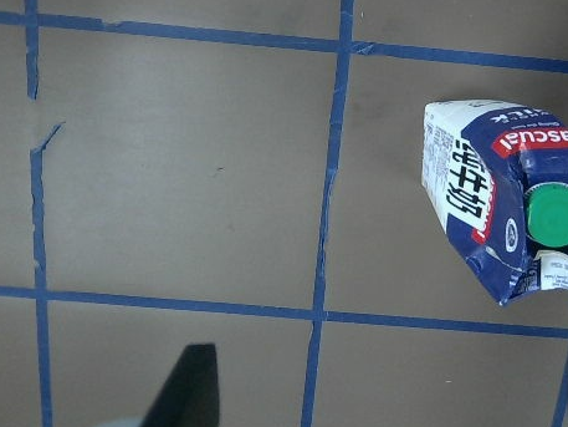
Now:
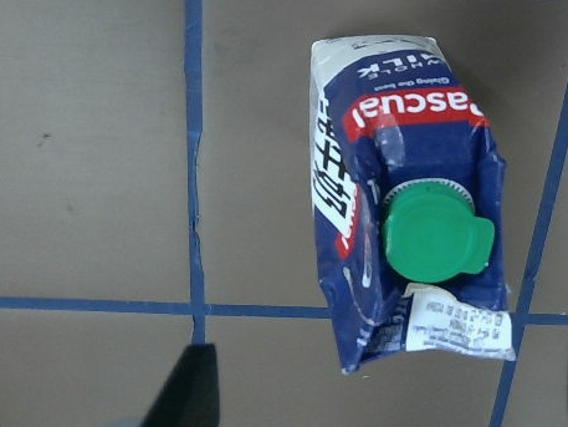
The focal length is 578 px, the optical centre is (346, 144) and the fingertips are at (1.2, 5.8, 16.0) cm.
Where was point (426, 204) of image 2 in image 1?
[553, 196]
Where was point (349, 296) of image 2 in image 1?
[495, 261]
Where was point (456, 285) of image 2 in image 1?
out of view
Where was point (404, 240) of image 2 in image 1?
[540, 219]
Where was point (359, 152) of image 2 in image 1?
[511, 163]
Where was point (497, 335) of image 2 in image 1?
out of view
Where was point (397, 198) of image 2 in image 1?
[533, 193]
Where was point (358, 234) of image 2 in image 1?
[494, 226]
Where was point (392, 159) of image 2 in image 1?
[530, 169]
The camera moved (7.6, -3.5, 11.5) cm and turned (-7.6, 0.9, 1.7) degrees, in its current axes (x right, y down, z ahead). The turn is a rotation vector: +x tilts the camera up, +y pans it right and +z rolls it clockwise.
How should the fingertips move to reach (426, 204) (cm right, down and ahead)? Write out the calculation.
In image 1: (553, 196)
Lens distortion: small
Without the rotation = (553, 196) rotated by (7.6, -0.9, -1.7) degrees = (543, 113)
Shift in x = 543 - 426 = 117 px
Pixels from centre = 543 - 346 = 197 px
Depth = (focal length · move right - pixels from centre · move ahead) / shift = (578 · 7.6 - 197 · 11.5) / 117 = (4392.8 - 2265.5) / 117 = 2127.3 / 117 = 18.2 cm
Right of the camera = (x - centre x) · depth / focal length = (426 - 346) · 18.2 / 578 = 2.5 cm
Down from the camera = (y - centre y) · depth / focal length = (204 - 144) · 18.2 / 578 = 1.9 cm
From the fingertips = (right, down, depth) - fingertips = (2.5, 1.9, 18.2) - (1.2, 5.8, 16.0) = (1.3, -3.9, 2.2) cm
Between the fingers? no
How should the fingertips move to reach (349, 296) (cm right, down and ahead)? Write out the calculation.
In image 1: (495, 261)
Lens distortion: small
Without the rotation = (495, 261) rotated by (7.6, -0.9, -1.7) degrees = (485, 178)
Shift in x = 485 - 349 = 136 px
Pixels from centre = 485 - 346 = 139 px
Depth = (focal length · move right - pixels from centre · move ahead) / shift = (578 · 7.6 - 139 · 11.5) / 136 = (4392.8 - 1598.5) / 136 = 2794.3 / 136 = 20.5 cm
Right of the camera = (x - centre x) · depth / focal length = (349 - 346) · 20.5 / 578 = 0.1 cm
Down from the camera = (y - centre y) · depth / focal length = (296 - 144) · 20.5 / 578 = 5.4 cm
From the fingertips = (right, down, depth) - fingertips = (0.1, 5.4, 20.5) - (1.2, 5.8, 16.0) = (-1.1, -0.4, 4.5) cm
Between the fingers? no
